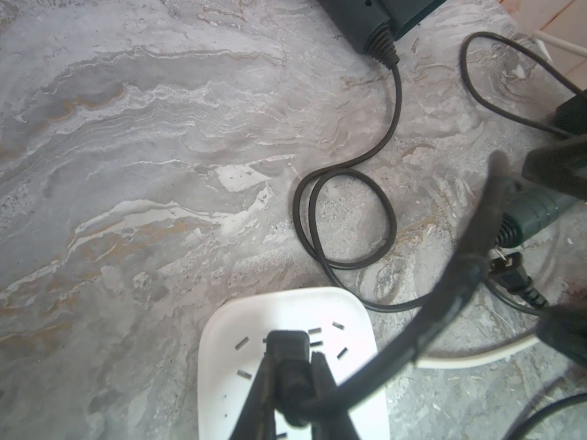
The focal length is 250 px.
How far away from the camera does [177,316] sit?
143mm

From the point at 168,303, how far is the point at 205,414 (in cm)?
6.0

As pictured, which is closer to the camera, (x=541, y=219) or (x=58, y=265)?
(x=58, y=265)

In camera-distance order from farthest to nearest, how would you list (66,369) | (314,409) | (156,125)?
(156,125), (66,369), (314,409)

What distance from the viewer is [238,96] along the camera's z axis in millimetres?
190

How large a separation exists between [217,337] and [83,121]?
6.05 inches

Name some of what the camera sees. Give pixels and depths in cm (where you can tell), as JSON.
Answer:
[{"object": "white power strip", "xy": [358, 333], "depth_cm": 13.7}, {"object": "black plug", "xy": [287, 343]}]

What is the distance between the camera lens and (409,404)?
16.3cm

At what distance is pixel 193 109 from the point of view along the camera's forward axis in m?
0.178

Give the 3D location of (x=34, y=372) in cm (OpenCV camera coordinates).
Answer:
(-13.0, 7.2, 12.2)

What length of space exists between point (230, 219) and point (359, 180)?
104 millimetres

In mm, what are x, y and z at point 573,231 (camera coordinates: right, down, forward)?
(279, 11, 246)

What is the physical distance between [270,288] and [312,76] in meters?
0.168

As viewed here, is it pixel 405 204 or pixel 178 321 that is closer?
pixel 178 321

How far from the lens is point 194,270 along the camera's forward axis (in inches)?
5.97

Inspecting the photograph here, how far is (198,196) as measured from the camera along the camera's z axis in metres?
0.164

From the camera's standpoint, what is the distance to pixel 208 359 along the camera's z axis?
0.117m

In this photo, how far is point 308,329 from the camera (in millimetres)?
131
